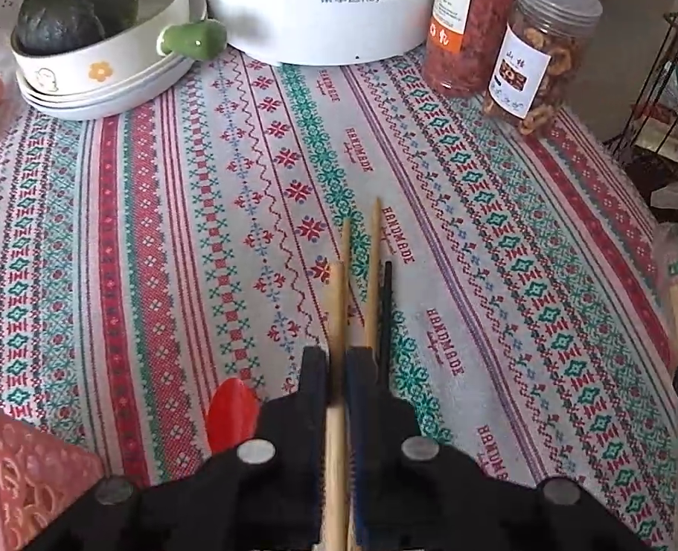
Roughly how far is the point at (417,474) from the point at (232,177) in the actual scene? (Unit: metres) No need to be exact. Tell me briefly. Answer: The point at (417,474) and the point at (232,177) sit about 0.24 metres from each other.
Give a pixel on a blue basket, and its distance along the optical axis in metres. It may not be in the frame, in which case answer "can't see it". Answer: can't see it
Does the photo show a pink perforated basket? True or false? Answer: True.
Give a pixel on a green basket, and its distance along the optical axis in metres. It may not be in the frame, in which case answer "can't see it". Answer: can't see it
